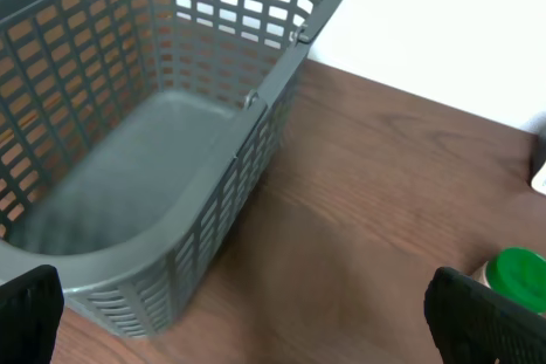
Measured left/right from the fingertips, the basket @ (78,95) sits 8.2 in left.
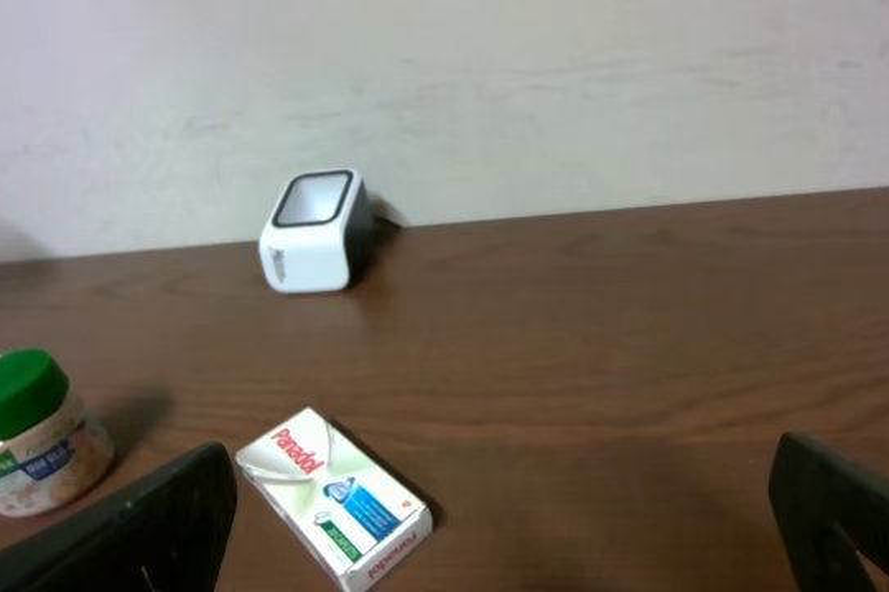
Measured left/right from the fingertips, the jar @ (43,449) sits 10.3 in left.
